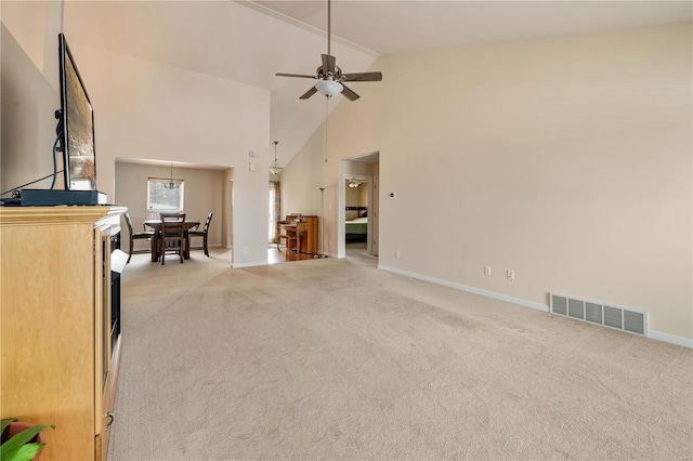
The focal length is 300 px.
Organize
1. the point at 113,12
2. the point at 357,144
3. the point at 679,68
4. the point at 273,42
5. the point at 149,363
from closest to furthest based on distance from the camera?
the point at 149,363
the point at 679,68
the point at 113,12
the point at 273,42
the point at 357,144

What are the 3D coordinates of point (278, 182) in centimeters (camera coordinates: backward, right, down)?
(-1002, -228, -162)

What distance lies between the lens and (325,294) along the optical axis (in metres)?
3.87

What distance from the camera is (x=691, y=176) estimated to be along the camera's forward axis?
97.9 inches

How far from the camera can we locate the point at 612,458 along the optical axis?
1334mm

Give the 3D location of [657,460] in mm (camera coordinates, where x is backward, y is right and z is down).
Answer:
(-1325, 1387, 1025)

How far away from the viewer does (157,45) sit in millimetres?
4484

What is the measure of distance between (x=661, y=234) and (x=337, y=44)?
489 centimetres

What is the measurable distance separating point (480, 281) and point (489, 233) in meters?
0.68

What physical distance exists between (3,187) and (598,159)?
4.80 metres

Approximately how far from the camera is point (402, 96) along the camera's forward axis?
16.7 ft

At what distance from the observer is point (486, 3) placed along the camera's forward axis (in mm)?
3004

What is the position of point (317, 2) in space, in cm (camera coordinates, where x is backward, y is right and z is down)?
(-372, -36, -285)

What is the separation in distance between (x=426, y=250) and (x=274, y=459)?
12.8 feet

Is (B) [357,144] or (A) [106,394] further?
(B) [357,144]

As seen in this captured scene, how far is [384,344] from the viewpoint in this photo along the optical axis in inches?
95.9

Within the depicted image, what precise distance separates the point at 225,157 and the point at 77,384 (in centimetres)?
497

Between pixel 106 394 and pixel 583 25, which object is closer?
pixel 106 394

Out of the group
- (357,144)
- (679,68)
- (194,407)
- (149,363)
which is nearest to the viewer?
(194,407)

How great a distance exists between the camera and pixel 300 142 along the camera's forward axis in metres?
8.02

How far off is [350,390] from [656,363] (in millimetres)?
2305

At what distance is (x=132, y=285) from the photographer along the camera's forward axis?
423 cm

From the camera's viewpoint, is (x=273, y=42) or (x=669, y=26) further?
(x=273, y=42)
